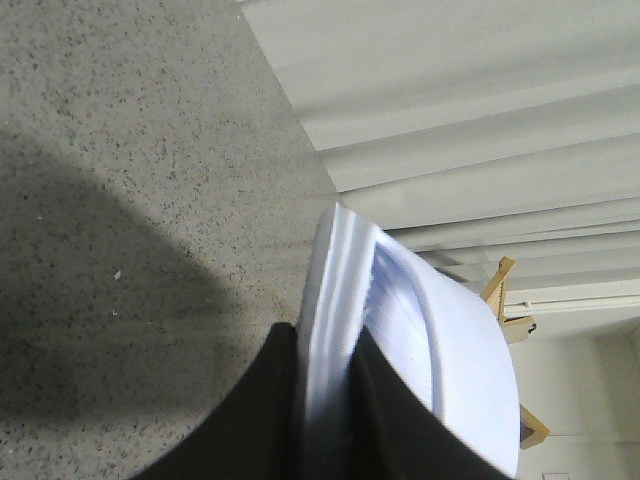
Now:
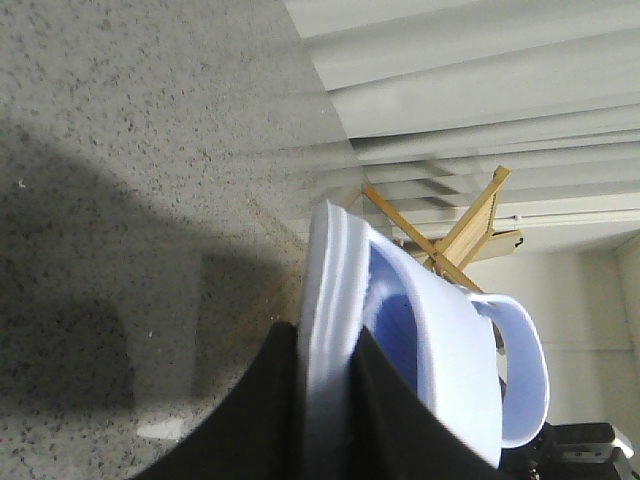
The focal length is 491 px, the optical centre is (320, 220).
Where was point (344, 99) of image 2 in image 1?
[354, 199]
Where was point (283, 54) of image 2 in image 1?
[301, 167]
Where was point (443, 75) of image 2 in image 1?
[445, 177]
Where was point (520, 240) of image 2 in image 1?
[533, 326]
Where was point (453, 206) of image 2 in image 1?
hidden
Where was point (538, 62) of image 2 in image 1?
[531, 165]
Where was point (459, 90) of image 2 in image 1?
[460, 190]
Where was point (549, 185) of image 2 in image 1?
[555, 273]
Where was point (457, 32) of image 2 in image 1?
[455, 143]
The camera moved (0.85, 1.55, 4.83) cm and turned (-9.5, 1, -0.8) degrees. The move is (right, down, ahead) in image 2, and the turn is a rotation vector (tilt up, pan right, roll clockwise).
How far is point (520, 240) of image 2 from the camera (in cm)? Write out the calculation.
In image 1: (533, 326)
Lens distortion: small
Corrected for the turn = (533, 326) rotated by (9.5, -1, 0.8) degrees = (517, 245)
Disparity in y = 245 − 240 = 5 px, too small to triangulate
Depth ≈ 161.4 cm
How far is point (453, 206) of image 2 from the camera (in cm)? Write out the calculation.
In image 1: hidden, so can't triangulate
Depth ≈ 130.2 cm
